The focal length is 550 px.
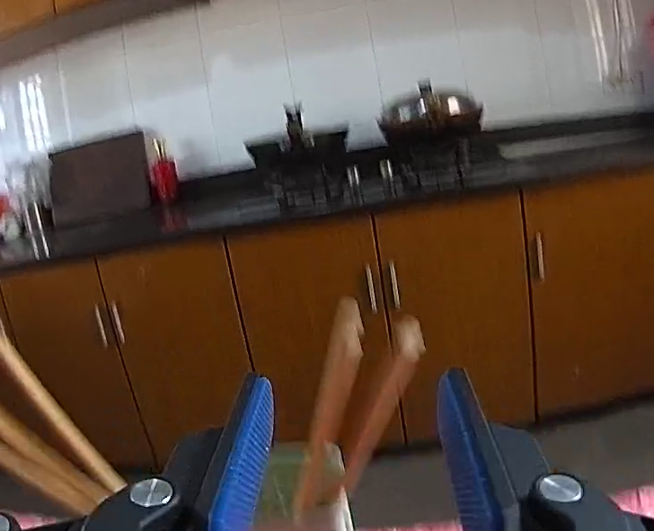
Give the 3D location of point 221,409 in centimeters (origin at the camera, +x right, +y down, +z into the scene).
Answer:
(-30.2, 40.9, 152.8)

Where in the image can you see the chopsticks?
(330, 398)

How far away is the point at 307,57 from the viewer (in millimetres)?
1816

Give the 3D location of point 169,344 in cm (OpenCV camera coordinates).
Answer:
(-43.6, 21.9, 148.3)

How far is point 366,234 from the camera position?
4.501 feet

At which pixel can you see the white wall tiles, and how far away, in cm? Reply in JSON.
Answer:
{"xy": [357, 40], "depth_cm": 179.0}

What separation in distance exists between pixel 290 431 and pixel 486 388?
56.3 cm

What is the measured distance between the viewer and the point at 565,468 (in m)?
1.315

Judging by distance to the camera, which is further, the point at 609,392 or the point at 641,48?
the point at 641,48

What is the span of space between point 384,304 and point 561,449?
0.657m

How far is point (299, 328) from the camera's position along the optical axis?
144.7 cm

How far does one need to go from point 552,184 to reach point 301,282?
68.7 centimetres

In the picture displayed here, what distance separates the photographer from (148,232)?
4.871 ft

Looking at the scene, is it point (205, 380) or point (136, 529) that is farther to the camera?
point (205, 380)

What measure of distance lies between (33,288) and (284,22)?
1.199m

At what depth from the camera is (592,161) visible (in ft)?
4.420

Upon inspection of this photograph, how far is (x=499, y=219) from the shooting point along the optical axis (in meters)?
1.340

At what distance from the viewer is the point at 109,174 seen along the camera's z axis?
6.220 ft

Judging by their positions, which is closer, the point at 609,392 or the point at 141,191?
the point at 609,392
